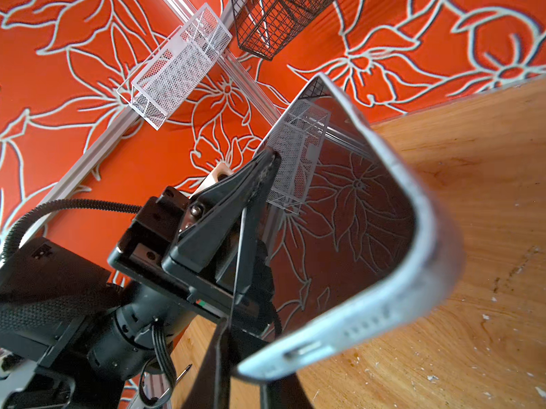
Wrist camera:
distance camera the surface at [468, 224] The camera depth at the surface at [468, 224] is 307 mm.
Tell me the distance between the camera and the surface at [5, 152]. The range from the camera to the surface at [5, 152] is 412 mm.
What's the range from the camera to the surface at [61, 314]? Along the camera's viewing axis, the surface at [61, 314] is 134 mm out.
Find the real distance, not the image one, between the surface at [61, 314] and the surface at [295, 51]. Straight-line distance, the surface at [61, 314] to the surface at [295, 51]: 615 mm.
Where along the depth axis is the surface at [51, 111], counting from the camera? Measured from the camera, the surface at [51, 111] is 449 mm away.
What's the z-distance of the surface at [135, 110] from the camera? The distance from the camera to the surface at [135, 110] is 506 mm.
